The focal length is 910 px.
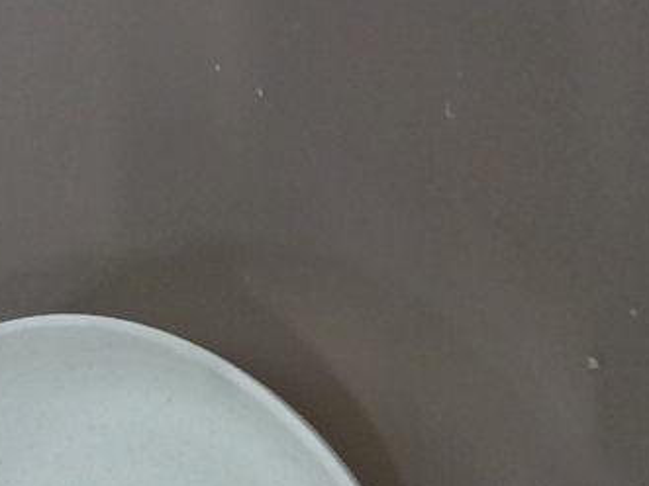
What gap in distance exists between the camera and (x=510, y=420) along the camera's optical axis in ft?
0.73

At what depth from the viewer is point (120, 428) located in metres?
0.27

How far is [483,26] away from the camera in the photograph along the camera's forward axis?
218 mm

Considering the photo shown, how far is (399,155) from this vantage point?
0.753 feet

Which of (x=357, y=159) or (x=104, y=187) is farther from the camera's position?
(x=104, y=187)

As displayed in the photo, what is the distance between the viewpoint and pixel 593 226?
21.2 cm

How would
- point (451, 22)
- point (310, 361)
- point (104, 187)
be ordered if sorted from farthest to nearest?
point (104, 187)
point (310, 361)
point (451, 22)

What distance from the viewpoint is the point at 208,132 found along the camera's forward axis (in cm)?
25.1

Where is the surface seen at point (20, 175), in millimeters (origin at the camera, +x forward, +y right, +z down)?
(278, -92, -21)

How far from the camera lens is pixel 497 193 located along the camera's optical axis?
8.67 inches

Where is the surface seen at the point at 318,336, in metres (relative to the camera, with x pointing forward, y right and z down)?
(0.242, -0.002, 0.025)

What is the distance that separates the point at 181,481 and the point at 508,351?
3.97 inches

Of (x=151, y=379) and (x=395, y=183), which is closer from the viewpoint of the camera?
(x=395, y=183)

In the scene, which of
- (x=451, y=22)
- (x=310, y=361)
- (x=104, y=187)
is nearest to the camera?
(x=451, y=22)

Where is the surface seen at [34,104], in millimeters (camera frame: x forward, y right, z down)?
(273, -87, -42)

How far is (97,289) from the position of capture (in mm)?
270

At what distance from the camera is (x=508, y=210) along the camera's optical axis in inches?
8.64

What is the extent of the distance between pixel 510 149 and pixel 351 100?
43 millimetres

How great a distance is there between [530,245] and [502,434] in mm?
47

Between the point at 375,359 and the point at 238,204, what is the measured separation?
5.6cm

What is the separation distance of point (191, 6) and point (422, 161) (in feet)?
0.26

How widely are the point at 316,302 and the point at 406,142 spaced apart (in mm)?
49

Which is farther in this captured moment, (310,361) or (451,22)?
(310,361)
